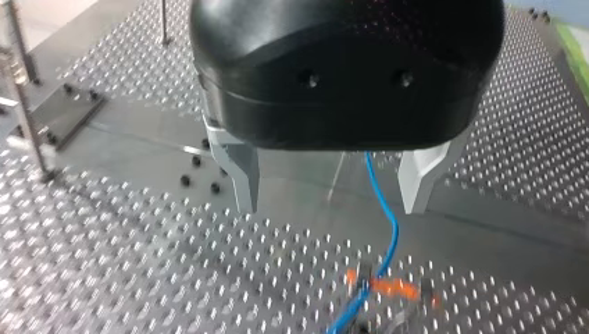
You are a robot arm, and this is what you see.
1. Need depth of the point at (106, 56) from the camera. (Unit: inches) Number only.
21.6
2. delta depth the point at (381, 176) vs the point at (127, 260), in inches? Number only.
5.2
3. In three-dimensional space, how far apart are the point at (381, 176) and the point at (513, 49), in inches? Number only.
19.5
